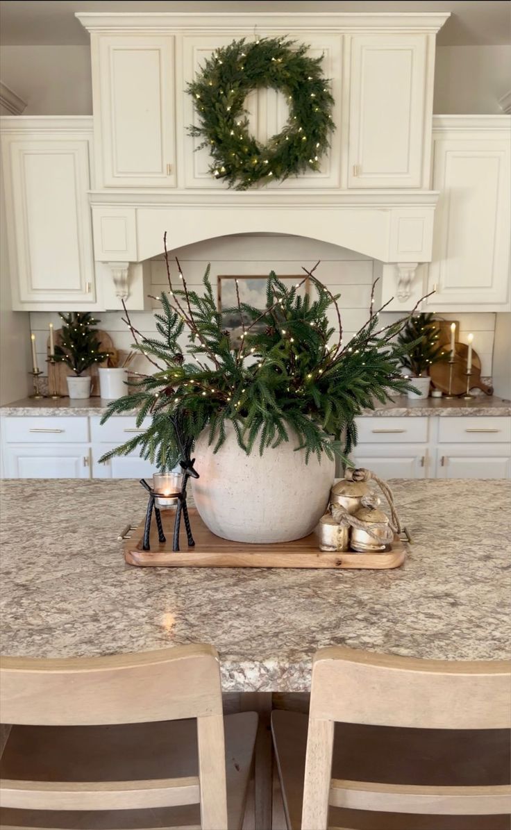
Of the two, the metal reindeer candle holder located at column 171, row 496 and pixel column 395, row 465, the one nearest the camera is the metal reindeer candle holder located at column 171, row 496.
The depth of the gold bell located at column 375, row 530 is 1.64 meters.
The estimated depth of the pine branch arrangement located at column 258, row 373 from the camera is 1.59 meters.
The z-distance from the camera to the wooden cutting board tray located at column 246, row 552 is 1.65 meters.
Looking through the camera, the green wreath located at column 234, row 119 is about 3.66 meters away.
The white ceramic pot located at column 260, row 490 sits 1.64 meters from the camera.
Between pixel column 447, row 266 and pixel column 374, row 710, the nearer to the camera turns out to be pixel column 374, row 710.
